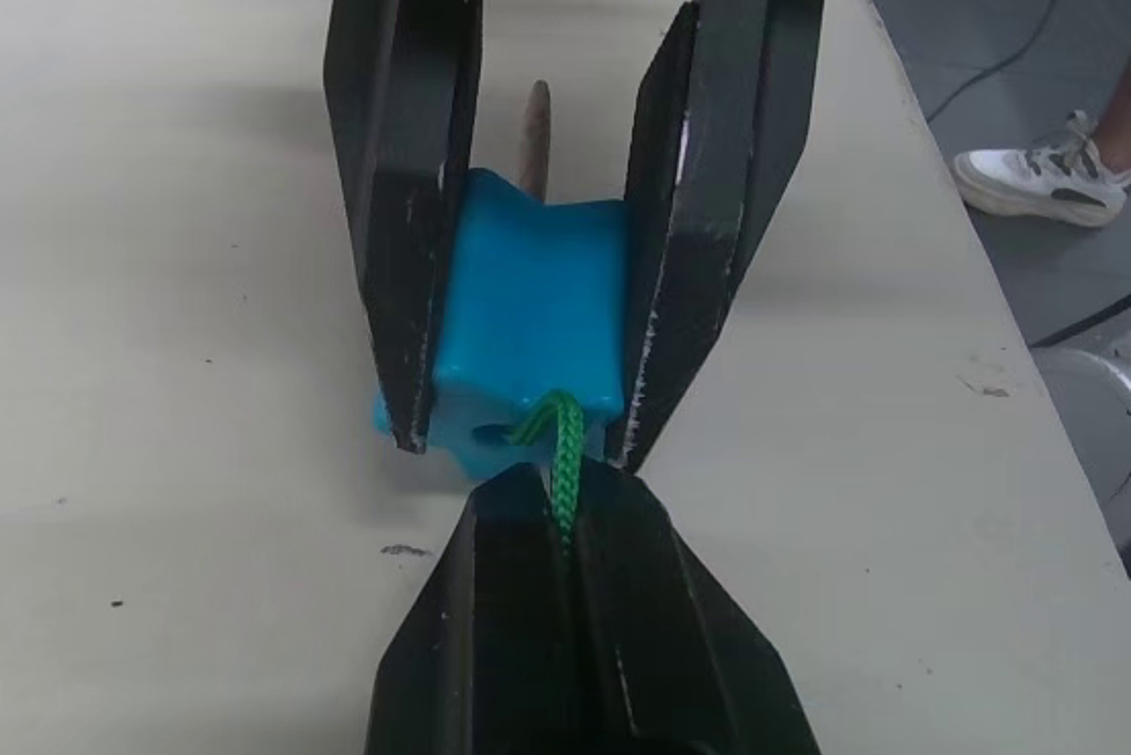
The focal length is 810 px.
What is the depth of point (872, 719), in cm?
9.9
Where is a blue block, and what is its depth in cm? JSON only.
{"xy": [532, 305], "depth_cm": 9.3}
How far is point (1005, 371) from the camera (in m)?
0.132
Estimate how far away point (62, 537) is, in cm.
10.3
